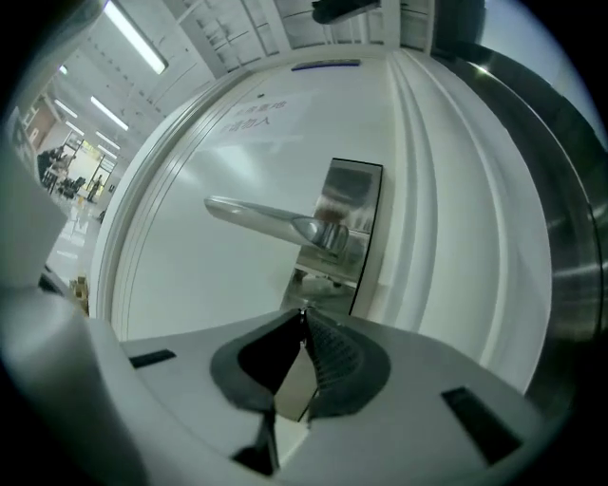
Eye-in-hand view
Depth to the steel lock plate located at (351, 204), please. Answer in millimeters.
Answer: 158
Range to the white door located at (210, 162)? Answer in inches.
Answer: 10.9
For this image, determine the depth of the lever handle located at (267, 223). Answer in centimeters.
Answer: 11.3
